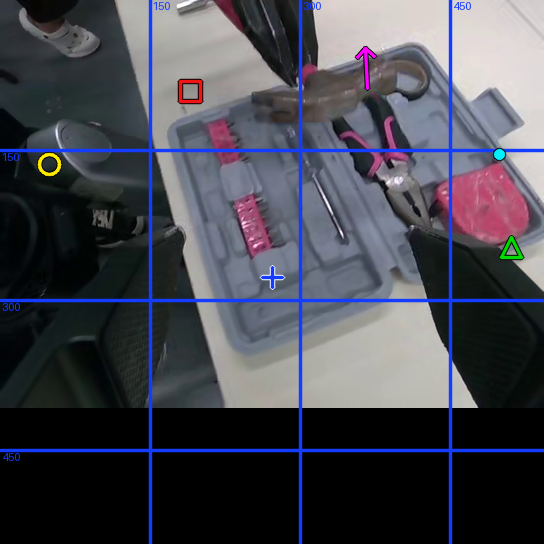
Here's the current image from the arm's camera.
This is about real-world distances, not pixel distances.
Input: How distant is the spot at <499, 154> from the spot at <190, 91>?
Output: The spot at <499, 154> lies at a distance from the spot at <190, 91> of about 28.1 cm.
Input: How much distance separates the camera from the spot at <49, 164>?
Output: Along the camera's viewing axis, the spot at <49, 164> is 35.5 cm out.
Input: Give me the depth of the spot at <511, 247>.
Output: The depth of the spot at <511, 247> is 23.8 cm.
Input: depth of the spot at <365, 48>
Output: The spot at <365, 48> has a depth from the camera of 32.9 cm.
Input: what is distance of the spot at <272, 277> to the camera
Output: The distance between the lens and the spot at <272, 277> is 23.9 cm.
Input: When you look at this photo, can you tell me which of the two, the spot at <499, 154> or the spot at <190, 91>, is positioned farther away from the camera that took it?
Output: Between the spot at <499, 154> and the spot at <190, 91>, the more distant from the lens is the spot at <190, 91>.
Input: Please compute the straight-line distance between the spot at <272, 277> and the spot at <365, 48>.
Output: The vector from the spot at <272, 277> to the spot at <365, 48> has a length of 24.6 cm.
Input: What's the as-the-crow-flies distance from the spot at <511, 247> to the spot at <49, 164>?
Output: Taking depth into account, the spot at <511, 247> and the spot at <49, 164> are 43.6 cm apart.
